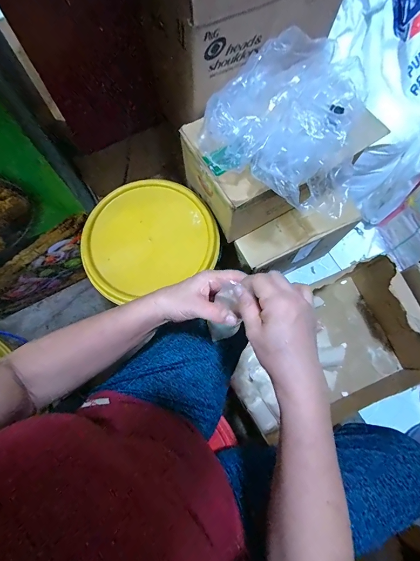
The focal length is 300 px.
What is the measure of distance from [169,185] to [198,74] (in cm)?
21.9

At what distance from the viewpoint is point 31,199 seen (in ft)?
1.833

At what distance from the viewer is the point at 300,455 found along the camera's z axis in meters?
0.272

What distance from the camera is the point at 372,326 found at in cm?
87.2

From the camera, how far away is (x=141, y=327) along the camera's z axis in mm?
391

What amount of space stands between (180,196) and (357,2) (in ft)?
1.922

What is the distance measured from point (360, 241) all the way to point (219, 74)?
0.669m

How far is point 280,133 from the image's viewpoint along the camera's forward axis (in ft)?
1.550

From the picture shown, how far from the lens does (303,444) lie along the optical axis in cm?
27.5

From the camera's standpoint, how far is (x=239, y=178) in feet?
1.809

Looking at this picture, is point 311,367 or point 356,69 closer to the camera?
point 311,367

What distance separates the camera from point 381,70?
73.0 cm

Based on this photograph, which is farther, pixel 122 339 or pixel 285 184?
pixel 285 184

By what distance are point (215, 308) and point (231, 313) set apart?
0.067 ft

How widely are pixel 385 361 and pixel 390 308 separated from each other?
0.148 metres

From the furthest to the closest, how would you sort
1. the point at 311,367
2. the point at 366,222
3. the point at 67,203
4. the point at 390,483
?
1. the point at 366,222
2. the point at 67,203
3. the point at 390,483
4. the point at 311,367

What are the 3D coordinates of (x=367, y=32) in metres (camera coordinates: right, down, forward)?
(0.372, -0.585, 0.714)

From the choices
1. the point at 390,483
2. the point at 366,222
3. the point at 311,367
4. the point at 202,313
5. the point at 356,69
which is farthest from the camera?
the point at 366,222

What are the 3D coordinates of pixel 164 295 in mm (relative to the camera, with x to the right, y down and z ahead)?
(-59, 20, 393)

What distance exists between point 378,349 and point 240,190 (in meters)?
0.639

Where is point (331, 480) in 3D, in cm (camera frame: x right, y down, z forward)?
(10.8, 17.8, 26.9)

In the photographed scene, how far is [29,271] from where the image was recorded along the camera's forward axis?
0.744 metres

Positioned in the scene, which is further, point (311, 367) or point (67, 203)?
point (67, 203)
